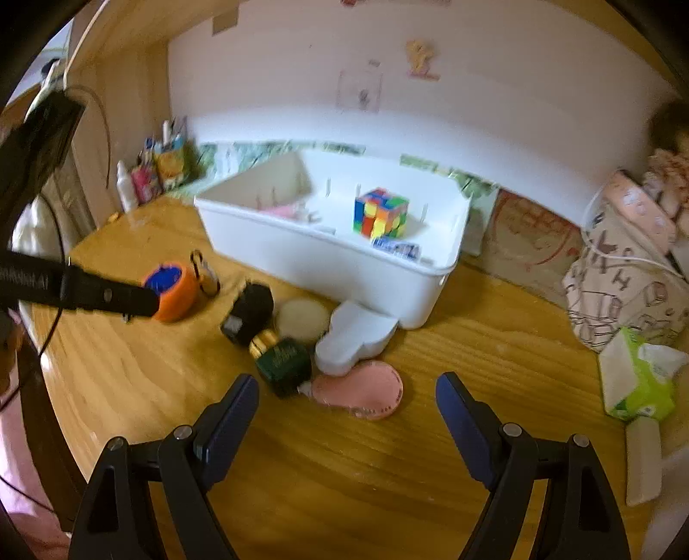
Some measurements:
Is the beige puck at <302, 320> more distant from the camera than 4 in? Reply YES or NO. YES
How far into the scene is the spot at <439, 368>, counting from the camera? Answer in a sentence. The camera is 9.0 in from the spot at <439, 368>.
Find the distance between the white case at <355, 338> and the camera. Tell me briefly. Somewhere near 8.4 in.
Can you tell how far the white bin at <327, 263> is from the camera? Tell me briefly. Looks like 9.3 in.
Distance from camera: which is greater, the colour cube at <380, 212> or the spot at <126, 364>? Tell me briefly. Probably the colour cube at <380, 212>.
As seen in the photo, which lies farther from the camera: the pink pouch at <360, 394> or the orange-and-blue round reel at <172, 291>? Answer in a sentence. That would be the orange-and-blue round reel.
